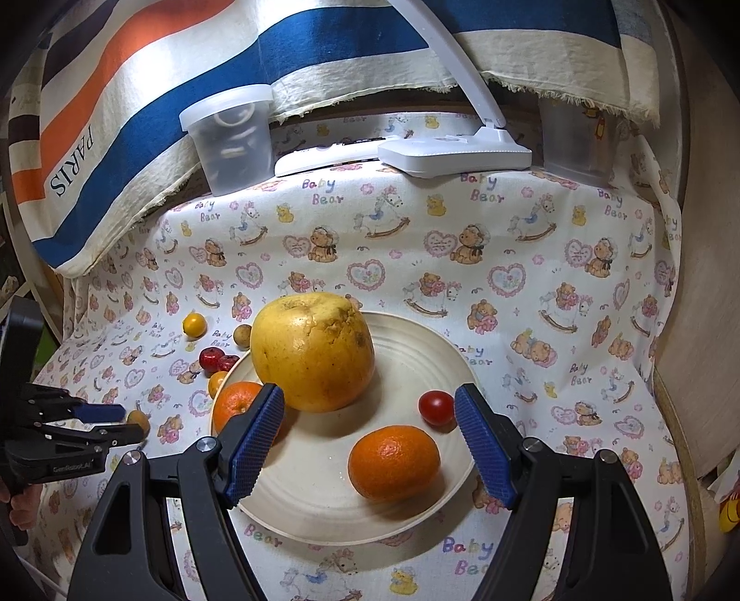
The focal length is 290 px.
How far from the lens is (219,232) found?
25.9cm

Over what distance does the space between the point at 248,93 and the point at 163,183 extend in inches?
5.59

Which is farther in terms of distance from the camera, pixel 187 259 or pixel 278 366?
pixel 187 259

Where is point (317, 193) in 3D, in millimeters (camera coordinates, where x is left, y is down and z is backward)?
(46, -101, -225)

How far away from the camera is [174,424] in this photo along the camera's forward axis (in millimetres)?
199

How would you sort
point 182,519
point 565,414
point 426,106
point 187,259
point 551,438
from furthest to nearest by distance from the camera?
1. point 187,259
2. point 426,106
3. point 565,414
4. point 551,438
5. point 182,519

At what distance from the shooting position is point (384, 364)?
23.5 cm

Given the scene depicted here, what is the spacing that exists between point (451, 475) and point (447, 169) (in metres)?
0.210

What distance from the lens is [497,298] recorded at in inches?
9.75

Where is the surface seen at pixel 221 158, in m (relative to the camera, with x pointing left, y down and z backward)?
(0.150, -0.154, -0.227)

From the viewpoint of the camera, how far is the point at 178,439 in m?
0.186

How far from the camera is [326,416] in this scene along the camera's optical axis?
0.200 meters

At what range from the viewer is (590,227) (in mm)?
188

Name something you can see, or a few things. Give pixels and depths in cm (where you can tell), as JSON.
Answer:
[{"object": "big yellow pomelo", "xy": [311, 351], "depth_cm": 16.5}, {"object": "cherry tomato", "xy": [435, 407], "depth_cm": 18.0}, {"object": "plastic tub", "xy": [229, 138], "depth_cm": 21.5}, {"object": "cream plate", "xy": [416, 351], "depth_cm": 23.4}, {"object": "striped cloth", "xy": [138, 92]}, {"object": "brown fruit", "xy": [138, 418], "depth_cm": 18.7}]

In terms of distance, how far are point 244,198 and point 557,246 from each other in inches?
11.51

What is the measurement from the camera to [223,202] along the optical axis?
9.55 inches

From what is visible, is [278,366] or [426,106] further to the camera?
[426,106]

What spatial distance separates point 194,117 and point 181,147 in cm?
6.6
